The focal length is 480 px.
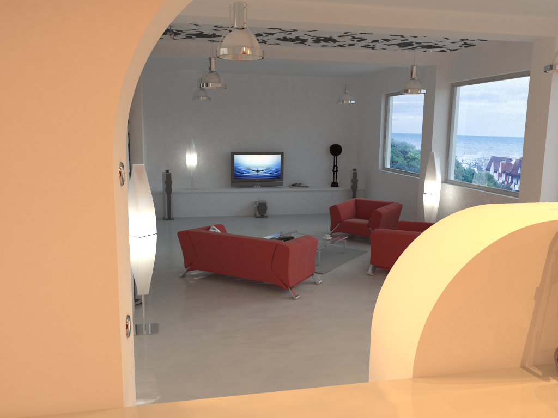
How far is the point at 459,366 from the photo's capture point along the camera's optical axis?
2.32 meters

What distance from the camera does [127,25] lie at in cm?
178

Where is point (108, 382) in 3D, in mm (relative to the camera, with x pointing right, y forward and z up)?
(-698, 1980, -711)

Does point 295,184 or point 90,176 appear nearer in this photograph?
point 90,176

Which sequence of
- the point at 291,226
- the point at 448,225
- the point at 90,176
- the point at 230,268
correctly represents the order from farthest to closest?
the point at 291,226 → the point at 230,268 → the point at 448,225 → the point at 90,176

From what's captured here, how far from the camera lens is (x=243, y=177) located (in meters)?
12.3

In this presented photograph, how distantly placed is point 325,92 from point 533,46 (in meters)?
6.76

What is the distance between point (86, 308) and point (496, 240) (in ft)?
5.98

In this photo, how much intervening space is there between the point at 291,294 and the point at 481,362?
411cm

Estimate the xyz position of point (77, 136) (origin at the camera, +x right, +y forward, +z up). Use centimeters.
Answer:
(-75, 180, 27)

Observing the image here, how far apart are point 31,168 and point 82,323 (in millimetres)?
632

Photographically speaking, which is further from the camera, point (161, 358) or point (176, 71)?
point (176, 71)

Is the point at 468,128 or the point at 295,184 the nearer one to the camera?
the point at 468,128

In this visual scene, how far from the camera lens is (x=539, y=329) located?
7.81 ft

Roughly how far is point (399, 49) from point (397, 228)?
119 inches

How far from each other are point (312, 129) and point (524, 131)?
6.43m

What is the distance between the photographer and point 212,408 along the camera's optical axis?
79.0 inches

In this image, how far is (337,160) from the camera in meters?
12.8

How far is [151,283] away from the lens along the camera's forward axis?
6732 mm

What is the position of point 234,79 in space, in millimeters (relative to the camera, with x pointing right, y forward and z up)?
(-1113, 12107, 3256)

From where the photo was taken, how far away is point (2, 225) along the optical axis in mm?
1800

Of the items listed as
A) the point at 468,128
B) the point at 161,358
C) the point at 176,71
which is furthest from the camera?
the point at 176,71

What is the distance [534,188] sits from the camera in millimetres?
6306
